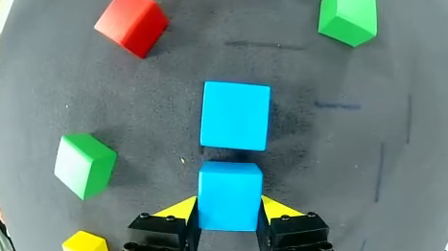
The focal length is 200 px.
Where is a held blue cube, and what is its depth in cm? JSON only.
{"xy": [230, 193], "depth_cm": 8.6}
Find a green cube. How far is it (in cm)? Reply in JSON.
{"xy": [86, 166], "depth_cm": 9.0}
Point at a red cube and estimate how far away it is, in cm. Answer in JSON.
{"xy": [131, 21], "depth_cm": 8.9}
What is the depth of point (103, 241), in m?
0.117
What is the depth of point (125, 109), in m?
0.118
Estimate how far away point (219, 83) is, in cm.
9.0
